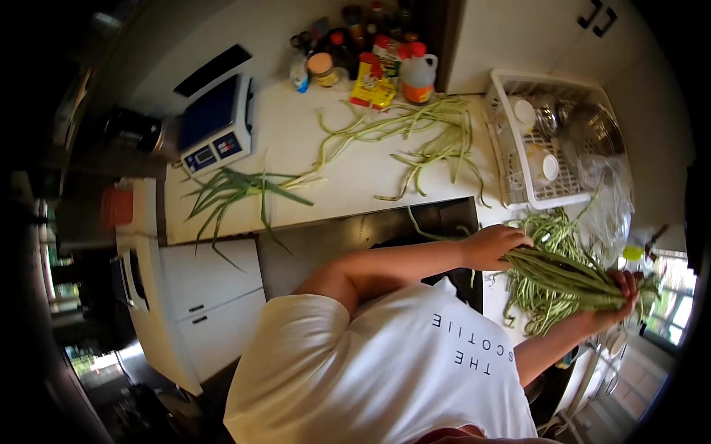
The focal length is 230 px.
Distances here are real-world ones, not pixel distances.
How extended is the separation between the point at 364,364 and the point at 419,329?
0.08 m

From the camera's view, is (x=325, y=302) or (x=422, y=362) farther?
(x=325, y=302)

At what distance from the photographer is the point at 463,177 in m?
0.54

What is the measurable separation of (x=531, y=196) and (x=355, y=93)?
545 millimetres

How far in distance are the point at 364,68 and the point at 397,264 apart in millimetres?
541

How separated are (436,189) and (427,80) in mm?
285

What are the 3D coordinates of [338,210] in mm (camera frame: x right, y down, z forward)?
(-51, -21, 621)

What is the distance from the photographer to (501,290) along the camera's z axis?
0.52 m

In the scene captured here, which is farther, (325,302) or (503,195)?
(503,195)

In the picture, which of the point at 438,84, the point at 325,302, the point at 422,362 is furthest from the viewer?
the point at 438,84

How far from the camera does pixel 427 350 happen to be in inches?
7.76

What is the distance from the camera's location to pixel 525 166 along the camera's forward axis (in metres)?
0.38

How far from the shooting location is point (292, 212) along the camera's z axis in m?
0.65

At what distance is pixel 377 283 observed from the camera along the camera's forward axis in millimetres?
355

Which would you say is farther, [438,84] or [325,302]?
[438,84]

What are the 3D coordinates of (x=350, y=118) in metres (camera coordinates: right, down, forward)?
(-0.019, -0.291, 0.621)

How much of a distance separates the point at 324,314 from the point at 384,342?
74mm

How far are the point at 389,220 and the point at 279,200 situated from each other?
2.692 feet

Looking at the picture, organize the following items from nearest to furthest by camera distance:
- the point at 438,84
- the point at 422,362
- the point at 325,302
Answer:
the point at 422,362
the point at 325,302
the point at 438,84

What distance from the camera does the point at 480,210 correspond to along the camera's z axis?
21.02 inches

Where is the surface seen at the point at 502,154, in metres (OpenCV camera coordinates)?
(0.391, -0.171, 0.501)

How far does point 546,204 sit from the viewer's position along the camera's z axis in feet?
1.21

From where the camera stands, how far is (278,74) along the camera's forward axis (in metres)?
0.66
